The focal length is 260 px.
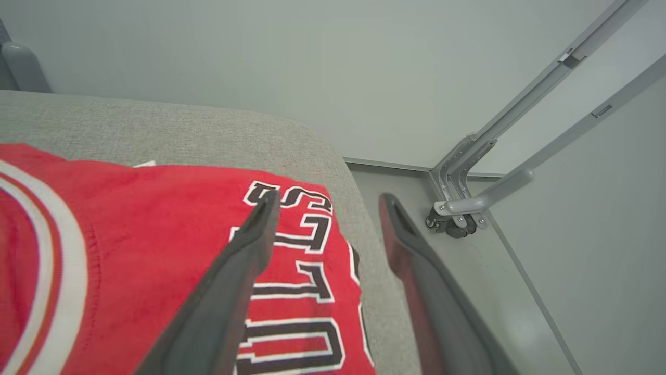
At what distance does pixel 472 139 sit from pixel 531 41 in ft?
0.863

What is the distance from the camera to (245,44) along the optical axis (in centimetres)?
42.6

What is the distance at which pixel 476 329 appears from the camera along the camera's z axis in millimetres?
57

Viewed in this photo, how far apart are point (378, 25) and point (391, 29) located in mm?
26

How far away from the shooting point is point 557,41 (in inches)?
18.66

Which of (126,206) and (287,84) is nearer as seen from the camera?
(126,206)

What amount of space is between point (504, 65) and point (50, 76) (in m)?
0.827

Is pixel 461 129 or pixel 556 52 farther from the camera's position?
pixel 461 129

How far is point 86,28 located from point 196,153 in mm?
343

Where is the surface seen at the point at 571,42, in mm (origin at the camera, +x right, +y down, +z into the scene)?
(472, -279, 476)

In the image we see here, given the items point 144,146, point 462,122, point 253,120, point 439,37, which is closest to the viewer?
point 144,146

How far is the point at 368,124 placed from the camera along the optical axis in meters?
0.621

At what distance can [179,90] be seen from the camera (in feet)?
1.526

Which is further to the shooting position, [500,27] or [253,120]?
[500,27]

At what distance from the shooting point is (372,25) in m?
0.435

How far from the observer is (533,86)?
53.7 centimetres

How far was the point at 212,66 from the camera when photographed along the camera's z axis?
0.442 meters

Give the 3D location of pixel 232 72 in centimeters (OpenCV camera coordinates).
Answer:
(-18.2, -20.4, 46.0)

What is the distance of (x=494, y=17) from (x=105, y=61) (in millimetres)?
657

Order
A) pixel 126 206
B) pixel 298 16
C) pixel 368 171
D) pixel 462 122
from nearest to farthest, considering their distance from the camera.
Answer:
pixel 126 206 → pixel 298 16 → pixel 462 122 → pixel 368 171

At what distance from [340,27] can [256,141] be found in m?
0.300

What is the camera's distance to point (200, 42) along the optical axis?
0.406 metres

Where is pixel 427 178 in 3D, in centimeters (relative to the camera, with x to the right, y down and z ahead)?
(30.6, -1.8, 80.9)
